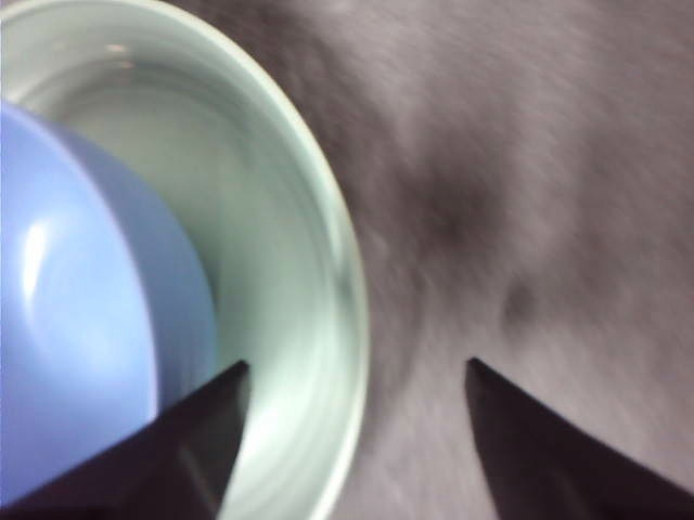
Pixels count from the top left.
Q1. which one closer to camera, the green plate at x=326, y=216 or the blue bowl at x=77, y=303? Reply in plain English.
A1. Between the blue bowl at x=77, y=303 and the green plate at x=326, y=216, the nearer to the camera turns out to be the green plate.

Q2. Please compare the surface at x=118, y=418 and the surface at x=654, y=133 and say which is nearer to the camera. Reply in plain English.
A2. Between the surface at x=118, y=418 and the surface at x=654, y=133, the one that comes first in depth is the surface at x=654, y=133.

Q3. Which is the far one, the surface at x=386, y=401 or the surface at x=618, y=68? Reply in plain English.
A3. Of the two, the surface at x=386, y=401 and the surface at x=618, y=68, the farther is the surface at x=386, y=401.

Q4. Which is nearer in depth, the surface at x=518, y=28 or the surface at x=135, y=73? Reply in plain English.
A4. Of the surface at x=135, y=73 and the surface at x=518, y=28, the one nearer the lens is the surface at x=518, y=28.

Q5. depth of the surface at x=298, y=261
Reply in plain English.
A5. The depth at the surface at x=298, y=261 is 15.7 cm.

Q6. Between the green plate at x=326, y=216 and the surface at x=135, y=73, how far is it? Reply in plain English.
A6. Taking depth into account, the surface at x=135, y=73 and the green plate at x=326, y=216 are 9.2 cm apart.

